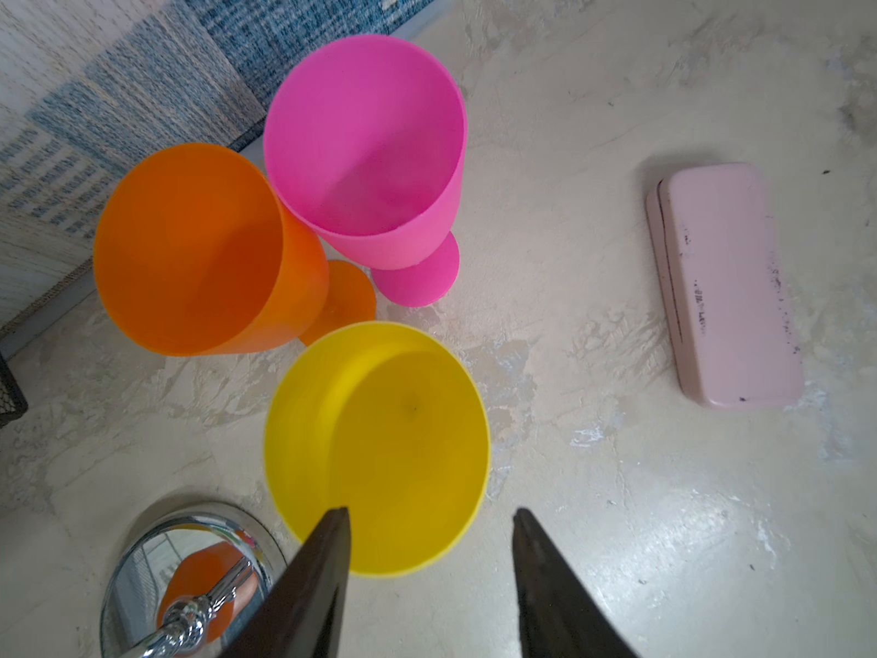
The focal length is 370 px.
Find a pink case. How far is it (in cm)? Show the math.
Position in the image: (713, 230)
Edge pixels: (700, 167), (747, 408)
Apparent span = √((747 − 700)² + (408 − 167)²) = 246 px
True span ≈ 16.4 cm
Distance = focal length × true span / apparent span = 370 × 16.4 / 246 = 24.7 cm
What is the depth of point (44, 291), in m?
0.342
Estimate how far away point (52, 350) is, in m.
0.328
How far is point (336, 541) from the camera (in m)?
0.085
